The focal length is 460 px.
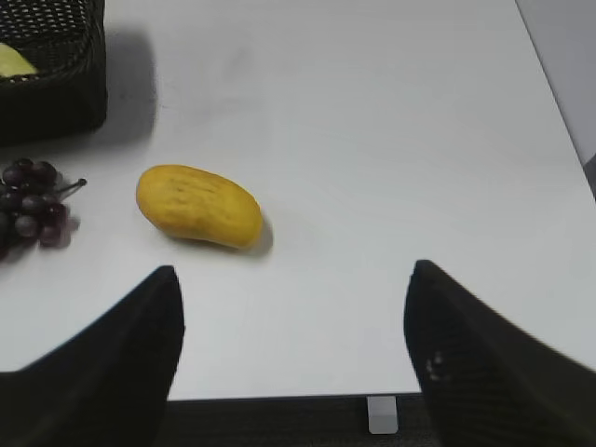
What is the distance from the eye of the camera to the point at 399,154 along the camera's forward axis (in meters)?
0.447

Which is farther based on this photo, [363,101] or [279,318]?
[363,101]

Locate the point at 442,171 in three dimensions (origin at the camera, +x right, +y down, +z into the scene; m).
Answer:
(0.136, -0.033, 0.435)

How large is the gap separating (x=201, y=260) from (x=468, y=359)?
0.332m

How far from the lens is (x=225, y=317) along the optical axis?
14.54 inches

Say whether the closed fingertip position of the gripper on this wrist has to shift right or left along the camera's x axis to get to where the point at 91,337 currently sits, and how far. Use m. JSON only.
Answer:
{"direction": "left", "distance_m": 0.037}

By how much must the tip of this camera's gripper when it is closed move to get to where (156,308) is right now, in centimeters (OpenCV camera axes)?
(-3.0, -0.3, -2.0)

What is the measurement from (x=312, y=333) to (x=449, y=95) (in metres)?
0.289

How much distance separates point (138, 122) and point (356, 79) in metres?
0.234

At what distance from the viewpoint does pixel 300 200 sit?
16.64 inches

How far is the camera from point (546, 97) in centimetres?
47.8

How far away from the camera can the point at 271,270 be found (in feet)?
1.276

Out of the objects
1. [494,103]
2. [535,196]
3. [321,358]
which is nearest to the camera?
[321,358]

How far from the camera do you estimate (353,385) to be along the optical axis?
343 millimetres

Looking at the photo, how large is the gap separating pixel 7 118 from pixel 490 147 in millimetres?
446

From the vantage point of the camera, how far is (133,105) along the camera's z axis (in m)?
0.484

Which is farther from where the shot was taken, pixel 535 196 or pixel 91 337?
pixel 535 196

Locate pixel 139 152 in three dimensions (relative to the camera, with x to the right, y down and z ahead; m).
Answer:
(-0.159, -0.054, 0.454)

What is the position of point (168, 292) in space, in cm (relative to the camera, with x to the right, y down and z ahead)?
(-3.1, 2.0, 10.8)

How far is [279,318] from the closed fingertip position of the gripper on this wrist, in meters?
0.256

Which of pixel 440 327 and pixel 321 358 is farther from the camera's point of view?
pixel 321 358

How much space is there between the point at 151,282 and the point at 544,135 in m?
0.451

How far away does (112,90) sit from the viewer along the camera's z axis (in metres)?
0.496

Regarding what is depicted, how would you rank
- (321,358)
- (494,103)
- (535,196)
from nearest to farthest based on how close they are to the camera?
(321,358), (535,196), (494,103)

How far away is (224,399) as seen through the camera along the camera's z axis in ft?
1.115

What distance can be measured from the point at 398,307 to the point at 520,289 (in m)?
0.102

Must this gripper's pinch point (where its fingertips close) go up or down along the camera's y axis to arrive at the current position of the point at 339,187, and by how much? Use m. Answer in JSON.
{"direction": "up", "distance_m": 0.043}
